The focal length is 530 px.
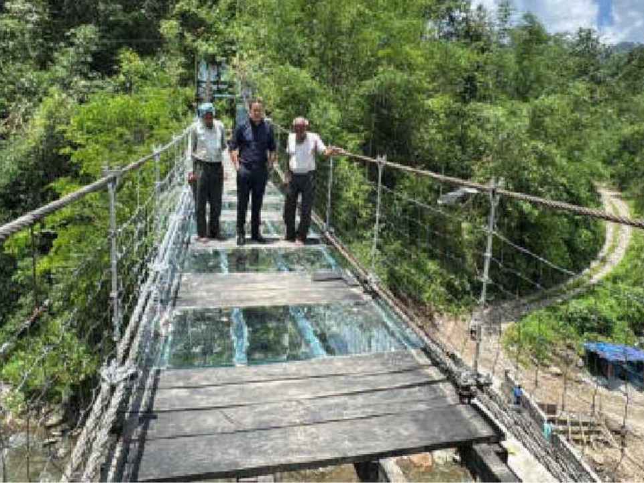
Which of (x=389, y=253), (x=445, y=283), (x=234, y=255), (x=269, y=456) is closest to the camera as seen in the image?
(x=269, y=456)

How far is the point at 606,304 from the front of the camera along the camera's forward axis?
20.8 m

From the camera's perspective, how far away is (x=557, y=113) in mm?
19674

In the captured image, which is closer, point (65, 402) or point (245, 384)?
point (245, 384)

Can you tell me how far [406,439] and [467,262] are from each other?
15.3 meters

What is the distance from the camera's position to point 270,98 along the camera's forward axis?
40.1ft

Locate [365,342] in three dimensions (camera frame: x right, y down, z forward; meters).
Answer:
(0.30, 0.71, 3.75)

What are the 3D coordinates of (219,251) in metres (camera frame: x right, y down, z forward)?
(-1.12, 0.11, 5.76)

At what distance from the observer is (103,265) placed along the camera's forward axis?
9.41m

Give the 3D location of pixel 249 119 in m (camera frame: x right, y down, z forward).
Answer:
(-0.77, -1.29, 5.61)

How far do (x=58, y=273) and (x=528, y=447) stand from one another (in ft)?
31.5

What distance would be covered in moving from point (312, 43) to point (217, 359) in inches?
449

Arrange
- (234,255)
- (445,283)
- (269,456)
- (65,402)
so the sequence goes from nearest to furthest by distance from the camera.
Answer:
(269,456)
(234,255)
(65,402)
(445,283)

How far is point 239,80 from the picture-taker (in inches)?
670

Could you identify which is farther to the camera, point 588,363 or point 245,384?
point 588,363

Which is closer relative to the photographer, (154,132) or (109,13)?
(154,132)

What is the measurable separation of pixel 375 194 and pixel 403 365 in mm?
12013

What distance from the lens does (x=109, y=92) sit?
632 inches

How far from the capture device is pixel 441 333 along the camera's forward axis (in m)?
15.0

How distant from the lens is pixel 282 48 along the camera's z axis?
13.0m

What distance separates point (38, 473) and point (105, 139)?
6.73 metres

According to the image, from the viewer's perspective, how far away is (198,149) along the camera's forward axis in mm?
5730

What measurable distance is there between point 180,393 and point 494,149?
55.7 ft
